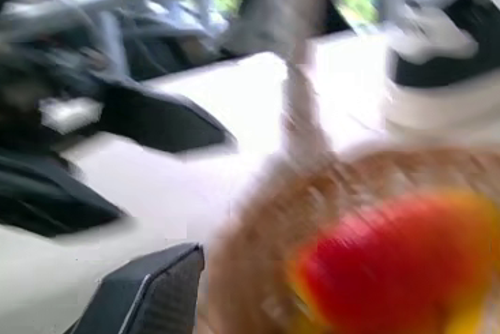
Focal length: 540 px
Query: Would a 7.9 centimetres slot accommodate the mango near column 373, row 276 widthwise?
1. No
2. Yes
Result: 2
